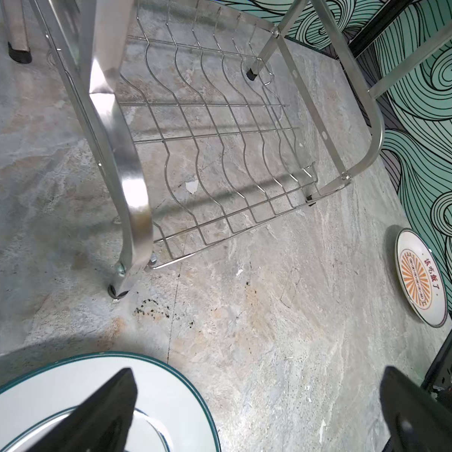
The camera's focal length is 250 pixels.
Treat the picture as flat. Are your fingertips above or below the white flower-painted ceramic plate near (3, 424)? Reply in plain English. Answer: The fingertips appear above the white flower-painted ceramic plate near (3, 424) in the picture.
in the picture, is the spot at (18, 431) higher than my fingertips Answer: No.
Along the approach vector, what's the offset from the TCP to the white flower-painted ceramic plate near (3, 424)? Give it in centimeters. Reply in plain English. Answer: The approach depth from the fingertips to the white flower-painted ceramic plate near (3, 424) is about 3.6 cm.
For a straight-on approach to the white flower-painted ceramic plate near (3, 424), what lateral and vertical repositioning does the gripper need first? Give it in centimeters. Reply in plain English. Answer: In the wrist camera view, aligning the jaws with the white flower-painted ceramic plate near (3, 424) takes a move of 16.5 cm left and 9.1 cm down.
